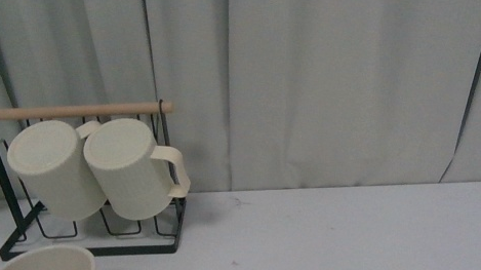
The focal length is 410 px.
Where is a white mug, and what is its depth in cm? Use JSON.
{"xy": [45, 157], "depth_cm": 42.1}
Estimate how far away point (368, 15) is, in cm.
49.1
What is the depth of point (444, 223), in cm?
57.0
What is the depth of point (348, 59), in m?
0.521
